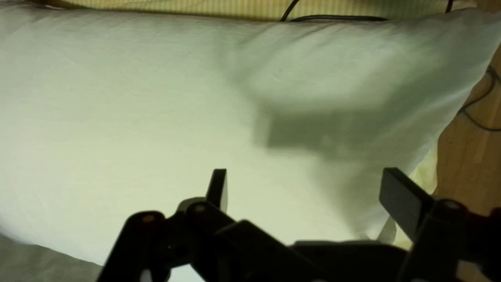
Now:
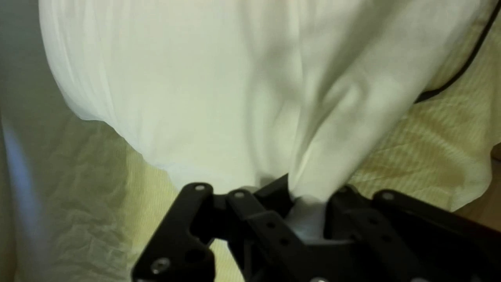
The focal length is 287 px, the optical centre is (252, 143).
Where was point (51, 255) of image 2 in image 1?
out of view
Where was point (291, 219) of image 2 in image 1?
on the gripper
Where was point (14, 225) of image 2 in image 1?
out of view
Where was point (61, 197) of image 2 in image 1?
out of view
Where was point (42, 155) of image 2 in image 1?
out of view
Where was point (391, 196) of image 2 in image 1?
on the gripper
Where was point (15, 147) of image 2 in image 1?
out of view
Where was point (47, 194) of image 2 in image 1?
out of view
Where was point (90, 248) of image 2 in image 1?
out of view
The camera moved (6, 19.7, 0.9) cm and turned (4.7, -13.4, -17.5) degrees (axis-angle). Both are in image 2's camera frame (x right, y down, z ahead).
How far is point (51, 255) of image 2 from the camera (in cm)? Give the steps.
Same point in image 1: out of view, so can't triangulate
Estimated depth: about 123.1 cm
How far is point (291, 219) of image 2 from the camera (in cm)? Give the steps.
Same point in image 1: it moves with the camera, so can't triangulate
Estimated depth: about 9.9 cm
